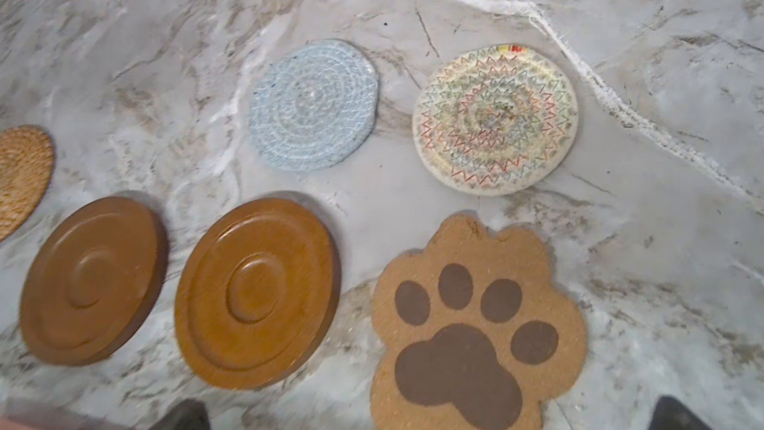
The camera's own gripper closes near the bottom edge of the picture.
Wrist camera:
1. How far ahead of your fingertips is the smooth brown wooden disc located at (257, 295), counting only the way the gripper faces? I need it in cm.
16 cm
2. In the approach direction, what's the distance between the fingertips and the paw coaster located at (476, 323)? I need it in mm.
120 mm
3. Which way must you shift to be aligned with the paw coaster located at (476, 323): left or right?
right
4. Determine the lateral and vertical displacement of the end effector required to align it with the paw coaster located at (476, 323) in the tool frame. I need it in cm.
3 cm right and 9 cm down
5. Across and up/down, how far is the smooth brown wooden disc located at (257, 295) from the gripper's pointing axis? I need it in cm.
11 cm left and 11 cm down
